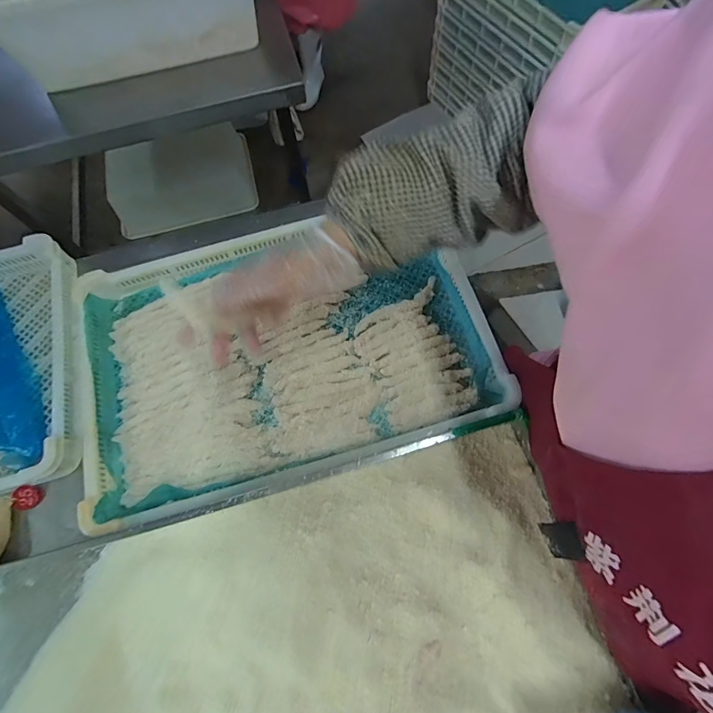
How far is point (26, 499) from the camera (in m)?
0.53
